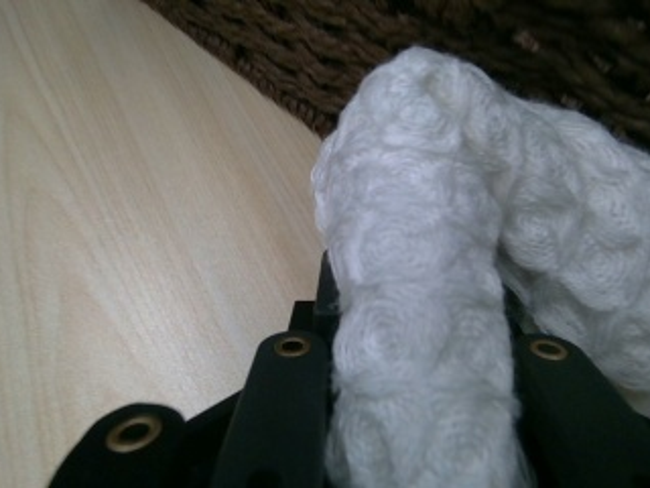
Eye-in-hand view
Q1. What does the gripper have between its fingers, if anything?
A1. It has a piece of white, textured fabric between its fingers.

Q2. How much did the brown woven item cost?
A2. I can't tell its price from the photo.

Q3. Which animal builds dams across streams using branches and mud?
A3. The beaver

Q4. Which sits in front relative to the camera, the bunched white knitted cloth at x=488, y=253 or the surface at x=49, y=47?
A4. the bunched white knitted cloth at x=488, y=253

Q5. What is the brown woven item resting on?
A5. It appears to be resting on a pale surface with a wood grain.

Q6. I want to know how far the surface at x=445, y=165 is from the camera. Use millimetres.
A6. roughly 72 mm

